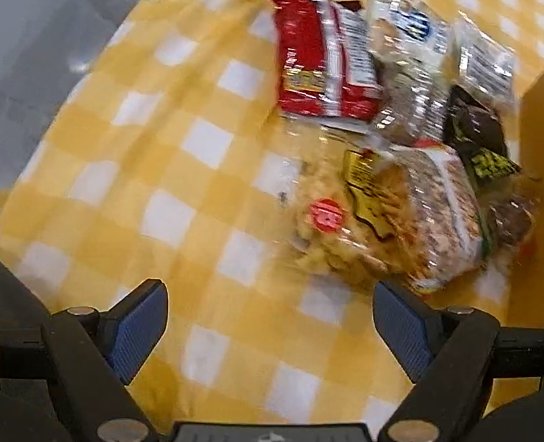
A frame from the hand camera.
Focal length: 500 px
| measured depth of the spot at pixel (396, 40) | 14 in |
| direct distance the spot at pixel (509, 168)–the spot at pixel (534, 93) | 5 in |
| distance from camera to the spot at pixel (452, 403) | 3 in |
| depth offset the spot at pixel (183, 21) relative to the spot at pixel (97, 411) | 11 in |
| distance between the spot at pixel (452, 403) and the spot at pixel (396, 40) | 13 in |
